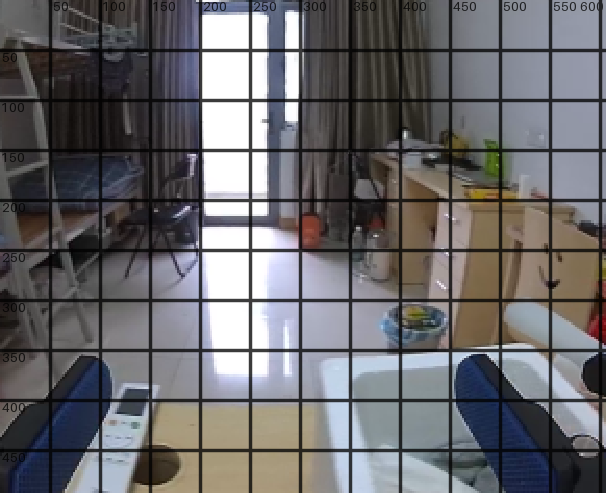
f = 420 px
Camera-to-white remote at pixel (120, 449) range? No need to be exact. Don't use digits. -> One foot.
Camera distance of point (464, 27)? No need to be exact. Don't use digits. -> Eight feet.
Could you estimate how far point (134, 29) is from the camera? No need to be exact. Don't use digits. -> Nine feet.
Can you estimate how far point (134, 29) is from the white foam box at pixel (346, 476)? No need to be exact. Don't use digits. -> Twelve feet.
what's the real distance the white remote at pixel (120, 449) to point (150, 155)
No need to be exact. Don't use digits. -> Eleven feet.
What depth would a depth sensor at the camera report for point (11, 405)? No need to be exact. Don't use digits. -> Four feet.
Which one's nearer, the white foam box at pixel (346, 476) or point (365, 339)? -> The white foam box at pixel (346, 476).
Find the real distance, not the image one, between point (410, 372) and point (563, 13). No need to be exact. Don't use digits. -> Seven feet.
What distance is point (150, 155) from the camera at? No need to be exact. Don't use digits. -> Eleven feet.
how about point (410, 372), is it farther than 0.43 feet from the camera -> Yes.
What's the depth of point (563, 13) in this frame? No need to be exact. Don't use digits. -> Five feet.
